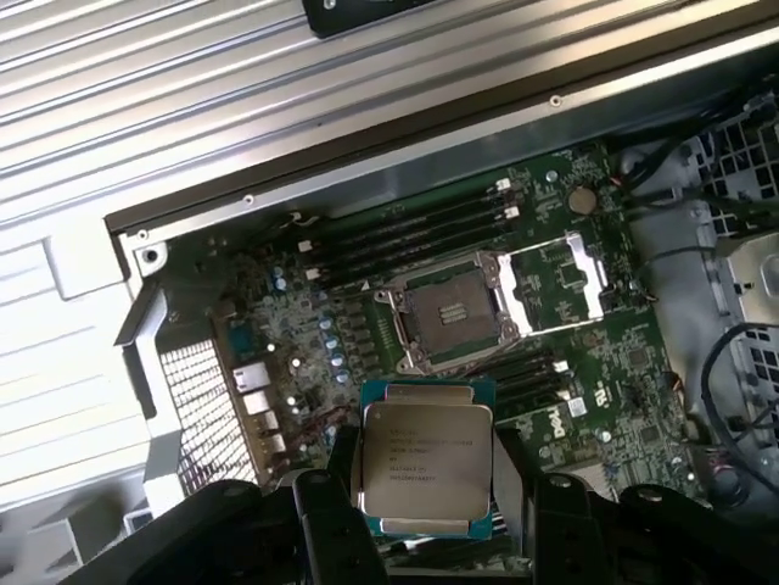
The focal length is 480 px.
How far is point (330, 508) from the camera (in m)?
0.10
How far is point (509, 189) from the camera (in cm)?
34.1
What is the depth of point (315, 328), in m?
0.36
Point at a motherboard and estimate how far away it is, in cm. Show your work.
Position in the image: (496, 274)
Endpoints: (273, 406), (653, 317)
Apparent span = √((653 - 273)² + (406 - 317)²) = 390 px
Physical span ≈ 29.1 cm
Depth = focal length × physical span / apparent span = 480 × 29.1 / 390 = 35.8 cm
